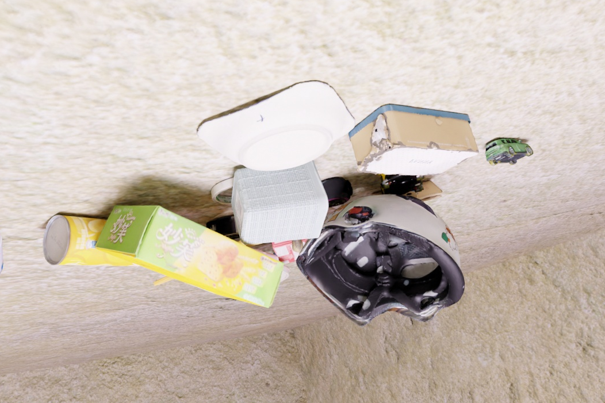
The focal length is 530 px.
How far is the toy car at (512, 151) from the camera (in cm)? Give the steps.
Endpoints: (485, 152), (533, 151)
True span ~ 7.8 cm
Apparent span = sqrt((533 - 485)**2 + (152 - 151)**2) = 48 px
Distance = focal length * true span / apparent span = 530 * 7.8 / 48 = 86.1 cm
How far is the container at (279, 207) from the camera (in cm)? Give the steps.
Endpoints: (231, 203), (328, 203)
True span ~ 13.5 cm
Apparent span = 328 - 231 = 97 px
Distance = focal length * true span / apparent span = 530 * 13.5 / 97 = 73.8 cm
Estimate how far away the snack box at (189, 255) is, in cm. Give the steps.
Endpoints: (107, 219), (279, 287)
True span ~ 25.5 cm
Apparent span = sqrt((279 - 107)**2 + (287 - 219)**2) = 185 px
Distance = focal length * true span / apparent span = 530 * 25.5 / 185 = 73.1 cm
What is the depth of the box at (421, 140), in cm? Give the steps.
Endpoints: (349, 137), (475, 142)
True span ~ 16.9 cm
Apparent span = sqrt((475 - 349)**2 + (142 - 137)**2) = 126 px
Distance = focal length * true span / apparent span = 530 * 16.9 / 126 = 71.1 cm
